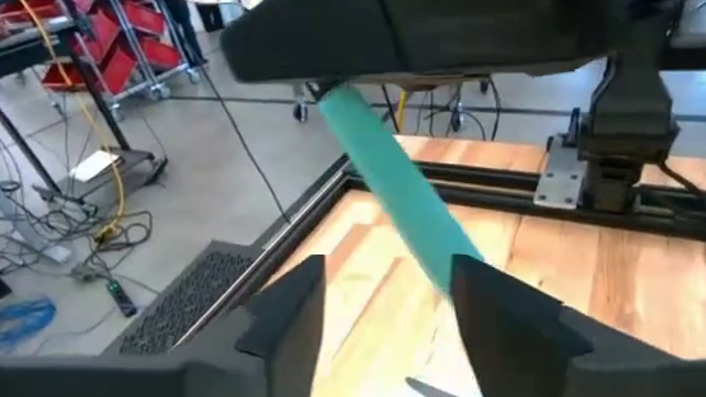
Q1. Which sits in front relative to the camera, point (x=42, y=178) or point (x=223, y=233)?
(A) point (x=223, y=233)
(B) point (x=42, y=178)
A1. A

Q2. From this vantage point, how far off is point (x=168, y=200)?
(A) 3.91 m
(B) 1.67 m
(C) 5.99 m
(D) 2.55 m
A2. D

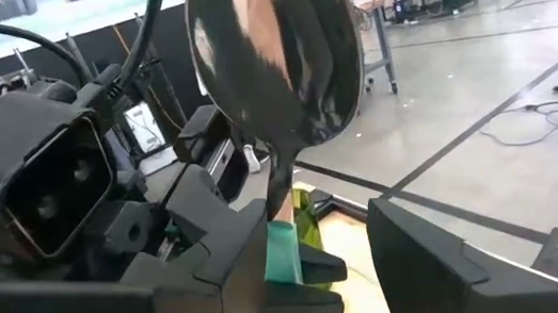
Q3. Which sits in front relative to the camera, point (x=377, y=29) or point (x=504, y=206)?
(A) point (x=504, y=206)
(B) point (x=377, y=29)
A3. A

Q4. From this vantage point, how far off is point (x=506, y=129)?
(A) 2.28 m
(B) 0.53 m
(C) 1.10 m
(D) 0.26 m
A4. A

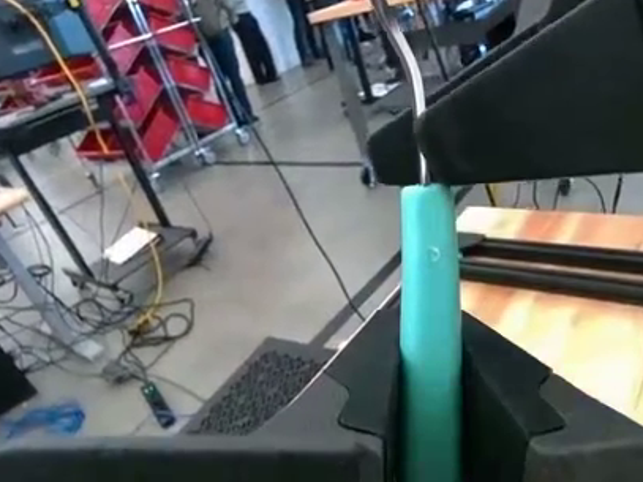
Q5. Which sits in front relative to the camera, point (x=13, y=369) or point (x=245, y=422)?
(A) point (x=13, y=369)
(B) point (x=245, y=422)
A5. B

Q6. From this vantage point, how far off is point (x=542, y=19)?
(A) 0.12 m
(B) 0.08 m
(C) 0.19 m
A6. A

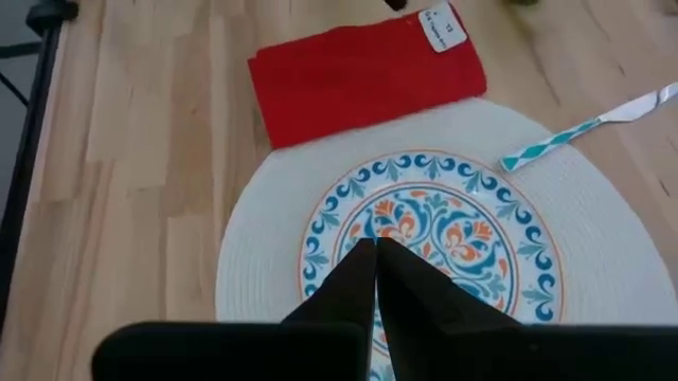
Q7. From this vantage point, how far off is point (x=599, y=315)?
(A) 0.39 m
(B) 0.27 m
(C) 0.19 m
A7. B

